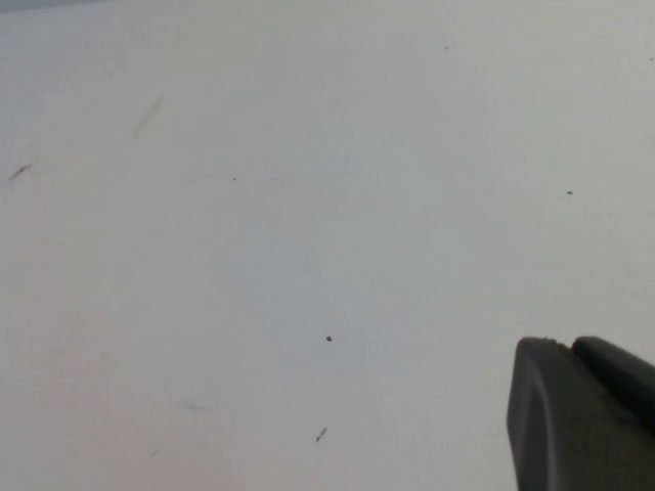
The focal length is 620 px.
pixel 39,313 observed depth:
13.9 inches
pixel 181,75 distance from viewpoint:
18.5 inches
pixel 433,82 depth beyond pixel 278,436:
5.8 inches
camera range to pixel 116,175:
16.3 inches
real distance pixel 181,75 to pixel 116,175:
4.1 inches
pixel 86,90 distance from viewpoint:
18.7 inches
